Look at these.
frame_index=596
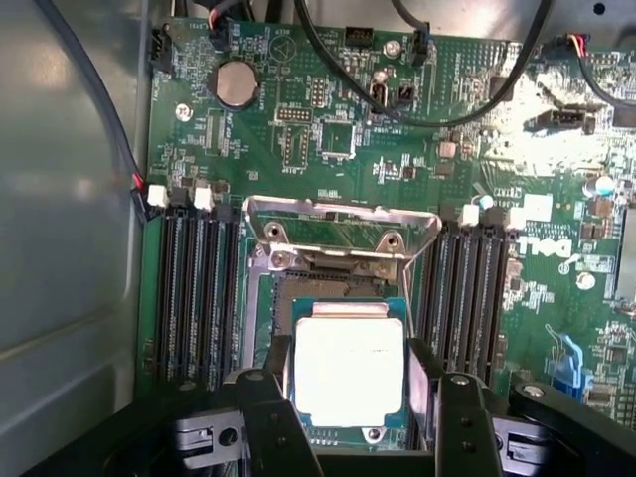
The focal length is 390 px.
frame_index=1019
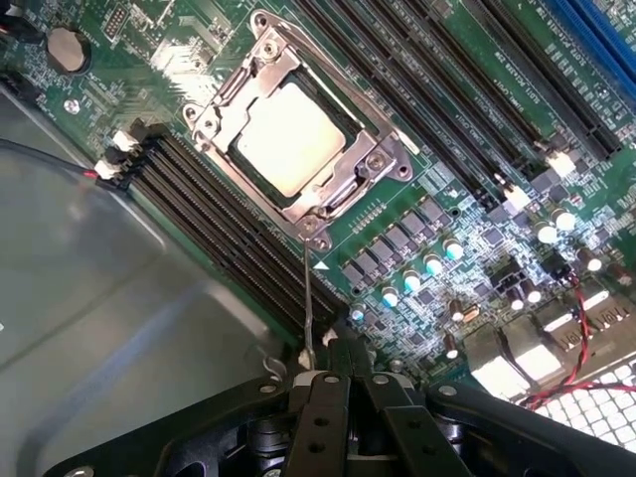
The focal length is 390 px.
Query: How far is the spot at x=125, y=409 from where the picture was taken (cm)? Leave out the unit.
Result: 15.1
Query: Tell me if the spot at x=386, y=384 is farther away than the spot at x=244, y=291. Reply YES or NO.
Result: NO
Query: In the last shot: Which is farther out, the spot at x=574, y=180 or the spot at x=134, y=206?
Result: spot at x=134, y=206
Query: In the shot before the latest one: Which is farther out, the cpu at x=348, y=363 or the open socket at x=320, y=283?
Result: open socket
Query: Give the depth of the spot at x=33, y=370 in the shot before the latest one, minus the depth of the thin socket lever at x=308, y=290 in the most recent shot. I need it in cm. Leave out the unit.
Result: -9.0
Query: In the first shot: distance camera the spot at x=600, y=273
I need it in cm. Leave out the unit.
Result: 18.6
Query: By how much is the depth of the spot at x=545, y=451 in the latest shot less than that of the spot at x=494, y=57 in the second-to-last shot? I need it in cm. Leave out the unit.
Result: 10.4
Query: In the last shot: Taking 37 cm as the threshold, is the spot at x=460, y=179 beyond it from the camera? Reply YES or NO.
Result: NO
